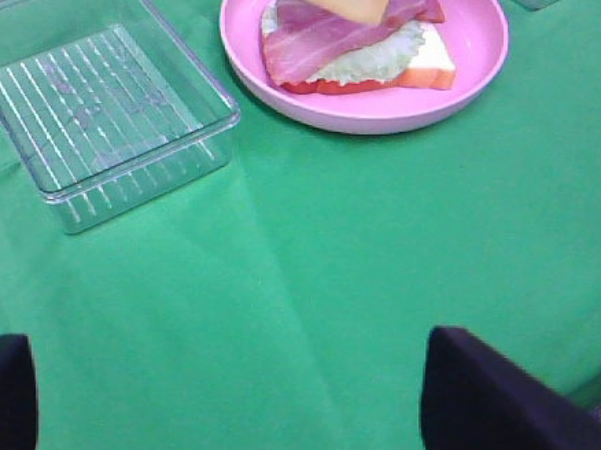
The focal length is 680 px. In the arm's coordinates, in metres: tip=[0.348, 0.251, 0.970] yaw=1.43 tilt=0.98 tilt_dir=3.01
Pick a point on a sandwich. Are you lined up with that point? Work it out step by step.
Sandwich: at (316, 51)
Going straight down, the gripper lands: below the image
Error right in the image: about 0.067 m
Error up in the image: about 0.323 m
Image right, in the arm's axes = (cos(yaw), sin(yaw)) = (cos(1.43), sin(1.43)) = (0.140, 0.990)
Image up, in the arm's axes = (-sin(yaw), cos(yaw)) = (-0.990, 0.140)
Move = error right * image right + error up * image up = 0.067 * (0.140, 0.990) + 0.323 * (-0.990, 0.140) = (-0.310, 0.112) m
Goal = tip + move = (0.348, 0.251) + (-0.310, 0.112) = (0.038, 0.363) m
Length of the move = sqrt((-0.310)^2 + 0.112^2) = 0.330 m
Lined up (within 0.02 m)? 0.330 >= 0.02, so no
